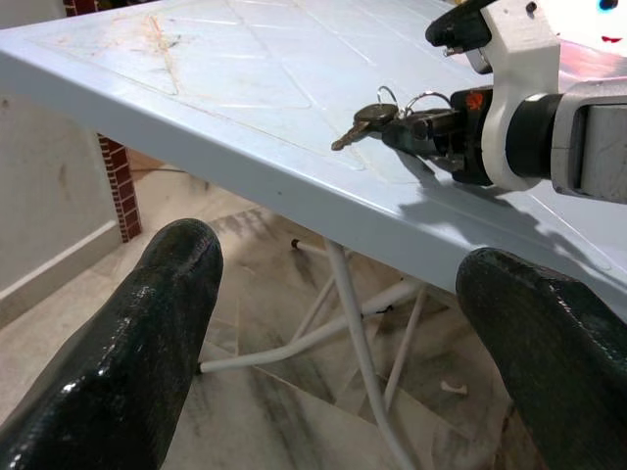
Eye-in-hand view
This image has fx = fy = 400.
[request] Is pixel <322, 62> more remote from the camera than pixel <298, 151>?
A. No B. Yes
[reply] B
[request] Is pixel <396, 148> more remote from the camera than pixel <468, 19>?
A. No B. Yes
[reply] B
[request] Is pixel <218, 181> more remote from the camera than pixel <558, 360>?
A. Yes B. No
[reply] A
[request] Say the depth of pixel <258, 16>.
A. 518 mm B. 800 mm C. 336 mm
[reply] A
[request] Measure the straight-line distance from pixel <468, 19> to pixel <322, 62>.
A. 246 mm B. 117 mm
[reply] A
